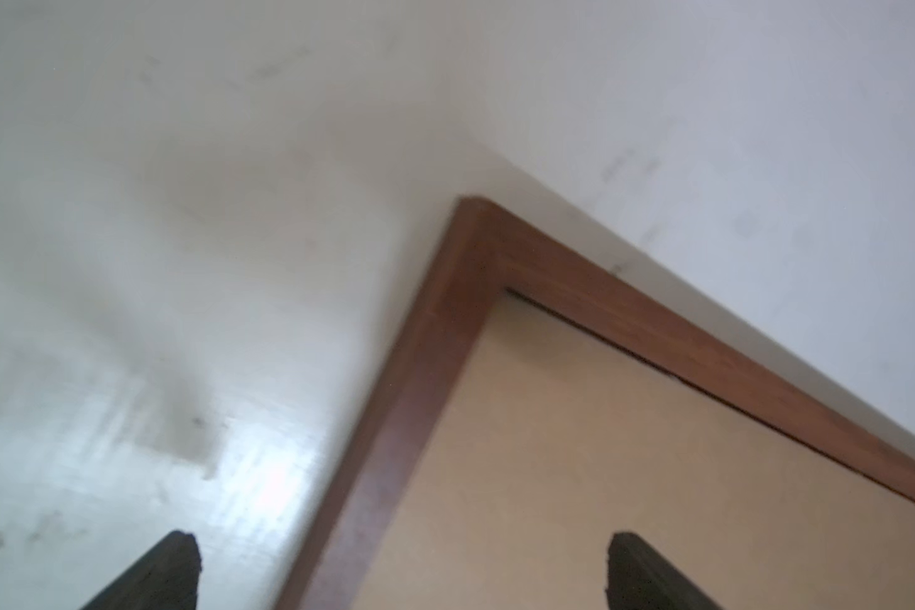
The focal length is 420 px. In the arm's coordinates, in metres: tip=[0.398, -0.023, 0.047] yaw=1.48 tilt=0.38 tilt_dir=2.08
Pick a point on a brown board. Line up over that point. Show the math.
Brown board: at (496, 258)
Spot straight below the gripper: (373, 492)
Offset right in the picture ≈ 0.031 m
Offset up in the picture ≈ 0.060 m
Picture right, in the arm's axes = (cos(yaw), sin(yaw)) = (cos(1.48), sin(1.48)) = (0.091, 0.996)
Picture up, in the arm's axes = (-sin(yaw), cos(yaw)) = (-0.996, 0.091)
Move = offset right × picture right + offset up × picture up = 0.031 × (0.091, 0.996) + 0.060 × (-0.996, 0.091) = (-0.057, 0.036) m
New position = tip + move = (0.398, -0.023) + (-0.057, 0.036) = (0.341, 0.013) m
Distance to move = √((-0.057)² + 0.036²) = 0.067 m
Lined up before moving (within 0.02 m)? 0.067 ≥ 0.02, so no
